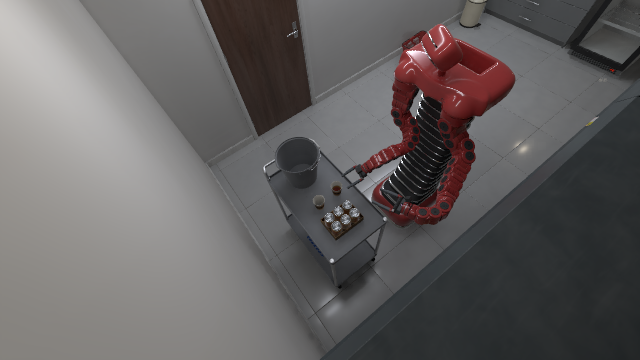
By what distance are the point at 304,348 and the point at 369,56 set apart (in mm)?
3349

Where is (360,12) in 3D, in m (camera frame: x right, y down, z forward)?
(0.430, -1.780, 2.981)

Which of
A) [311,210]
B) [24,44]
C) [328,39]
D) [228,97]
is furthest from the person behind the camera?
[328,39]

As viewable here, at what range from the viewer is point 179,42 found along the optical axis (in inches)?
83.45

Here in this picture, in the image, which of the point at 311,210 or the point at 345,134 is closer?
the point at 311,210

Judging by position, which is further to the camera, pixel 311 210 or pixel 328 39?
pixel 328 39

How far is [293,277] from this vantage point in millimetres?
2457

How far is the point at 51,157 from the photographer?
312 mm

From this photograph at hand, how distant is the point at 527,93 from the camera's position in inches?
130.59

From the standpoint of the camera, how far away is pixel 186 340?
332 mm

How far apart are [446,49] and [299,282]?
203.2 cm

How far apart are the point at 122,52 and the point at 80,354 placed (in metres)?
2.353

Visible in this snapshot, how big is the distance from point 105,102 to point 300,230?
6.445ft

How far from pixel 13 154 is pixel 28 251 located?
0.114 metres

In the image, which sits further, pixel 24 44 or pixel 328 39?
pixel 328 39

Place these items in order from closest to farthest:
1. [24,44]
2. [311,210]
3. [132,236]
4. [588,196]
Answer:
[132,236]
[24,44]
[588,196]
[311,210]

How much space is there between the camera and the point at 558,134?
298.4 centimetres

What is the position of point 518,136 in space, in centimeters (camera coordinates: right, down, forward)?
(213.3, -46.8, 301.5)

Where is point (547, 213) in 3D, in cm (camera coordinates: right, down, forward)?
(45.3, 6.7, 55.9)

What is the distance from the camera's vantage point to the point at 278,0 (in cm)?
236.3

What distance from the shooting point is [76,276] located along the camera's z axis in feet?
0.765

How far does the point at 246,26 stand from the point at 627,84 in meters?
4.287

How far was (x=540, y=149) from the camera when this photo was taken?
9.540 ft
